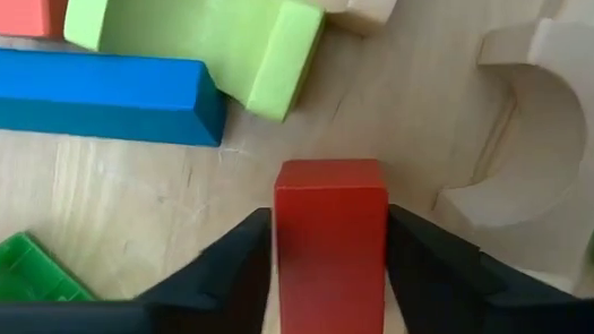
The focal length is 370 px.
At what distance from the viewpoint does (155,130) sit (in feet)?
0.353

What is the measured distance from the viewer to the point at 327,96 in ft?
0.382

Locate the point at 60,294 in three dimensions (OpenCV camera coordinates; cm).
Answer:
(-8.7, 4.7, 13.3)

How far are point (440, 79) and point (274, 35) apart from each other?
0.183ft

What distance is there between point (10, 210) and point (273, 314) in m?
0.106

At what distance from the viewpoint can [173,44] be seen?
0.098 meters

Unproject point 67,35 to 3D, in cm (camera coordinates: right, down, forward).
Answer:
(-5.7, -3.3, 8.9)

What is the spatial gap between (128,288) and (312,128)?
9.4 cm

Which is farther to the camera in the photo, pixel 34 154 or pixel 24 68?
pixel 34 154

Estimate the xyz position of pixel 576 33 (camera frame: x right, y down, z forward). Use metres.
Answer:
(0.061, -0.029, 0.081)

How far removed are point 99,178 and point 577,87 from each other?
0.143 m

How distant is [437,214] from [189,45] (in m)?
0.092

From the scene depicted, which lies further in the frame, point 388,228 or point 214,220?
point 214,220

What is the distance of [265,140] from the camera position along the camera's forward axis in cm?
12.1

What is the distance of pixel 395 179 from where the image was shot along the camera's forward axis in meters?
0.122

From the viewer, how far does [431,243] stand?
79mm

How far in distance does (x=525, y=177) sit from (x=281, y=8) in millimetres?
77

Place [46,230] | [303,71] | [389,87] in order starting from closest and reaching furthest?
[303,71]
[389,87]
[46,230]

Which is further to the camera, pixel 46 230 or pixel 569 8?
pixel 46 230

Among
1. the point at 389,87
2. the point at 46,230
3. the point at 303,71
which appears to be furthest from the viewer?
the point at 46,230

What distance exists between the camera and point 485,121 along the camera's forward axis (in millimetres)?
115

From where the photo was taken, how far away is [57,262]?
0.454 ft

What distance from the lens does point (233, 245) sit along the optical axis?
7.8 centimetres
